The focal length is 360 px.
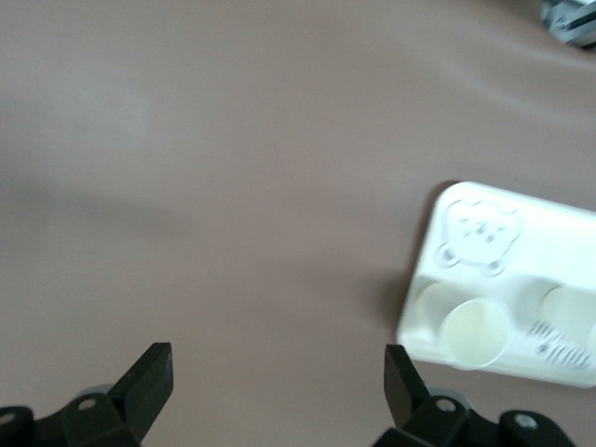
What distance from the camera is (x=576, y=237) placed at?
444 mm

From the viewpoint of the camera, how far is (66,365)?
0.402m

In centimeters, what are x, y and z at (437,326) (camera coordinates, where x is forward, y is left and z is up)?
(38.2, -14.5, -10.5)

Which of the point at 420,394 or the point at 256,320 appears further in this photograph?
the point at 256,320

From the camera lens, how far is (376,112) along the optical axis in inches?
15.62

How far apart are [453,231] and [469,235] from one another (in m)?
0.023

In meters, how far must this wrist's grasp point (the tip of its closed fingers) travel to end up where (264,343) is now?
0.272

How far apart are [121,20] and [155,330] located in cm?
32.6

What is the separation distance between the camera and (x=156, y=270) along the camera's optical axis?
39.7 cm

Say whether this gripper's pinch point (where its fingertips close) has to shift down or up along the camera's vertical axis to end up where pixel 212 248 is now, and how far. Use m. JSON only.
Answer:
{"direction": "up", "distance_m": 0.039}

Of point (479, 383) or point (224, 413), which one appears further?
point (479, 383)

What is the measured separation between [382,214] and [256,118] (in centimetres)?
17.6

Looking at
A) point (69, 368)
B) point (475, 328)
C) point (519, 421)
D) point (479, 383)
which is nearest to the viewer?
point (519, 421)

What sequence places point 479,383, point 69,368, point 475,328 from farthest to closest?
point 479,383 → point 69,368 → point 475,328

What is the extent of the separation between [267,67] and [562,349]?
50.8 cm

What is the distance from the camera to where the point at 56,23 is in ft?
1.149

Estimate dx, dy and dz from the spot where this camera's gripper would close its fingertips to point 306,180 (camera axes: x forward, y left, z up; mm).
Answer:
(236, -17, 115)

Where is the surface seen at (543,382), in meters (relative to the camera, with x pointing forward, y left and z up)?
(0.478, -0.324, -0.207)

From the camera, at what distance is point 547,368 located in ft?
1.540

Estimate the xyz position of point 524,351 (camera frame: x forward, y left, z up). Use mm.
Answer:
(463, -290, -161)

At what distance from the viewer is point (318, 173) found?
0.400m

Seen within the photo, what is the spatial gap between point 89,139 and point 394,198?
33.3 cm

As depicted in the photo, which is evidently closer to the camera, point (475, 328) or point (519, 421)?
point (519, 421)

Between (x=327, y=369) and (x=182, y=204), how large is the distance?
0.850 ft

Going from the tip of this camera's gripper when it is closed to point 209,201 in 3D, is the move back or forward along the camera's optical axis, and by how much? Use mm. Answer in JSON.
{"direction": "forward", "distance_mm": 228}

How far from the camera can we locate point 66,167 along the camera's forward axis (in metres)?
0.371

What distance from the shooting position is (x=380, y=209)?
41.4 centimetres
